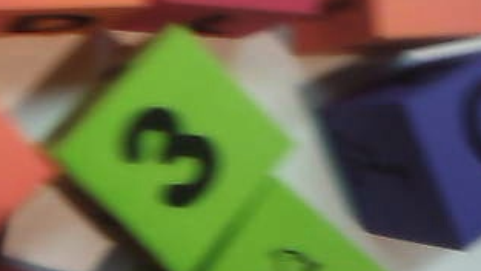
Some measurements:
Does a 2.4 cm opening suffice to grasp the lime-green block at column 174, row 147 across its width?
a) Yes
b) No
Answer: b
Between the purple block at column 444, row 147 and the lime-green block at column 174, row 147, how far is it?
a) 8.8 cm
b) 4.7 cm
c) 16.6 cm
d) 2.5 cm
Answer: a
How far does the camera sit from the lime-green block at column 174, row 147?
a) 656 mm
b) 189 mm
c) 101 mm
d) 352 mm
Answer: b
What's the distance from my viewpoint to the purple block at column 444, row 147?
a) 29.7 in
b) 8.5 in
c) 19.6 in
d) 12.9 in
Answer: b
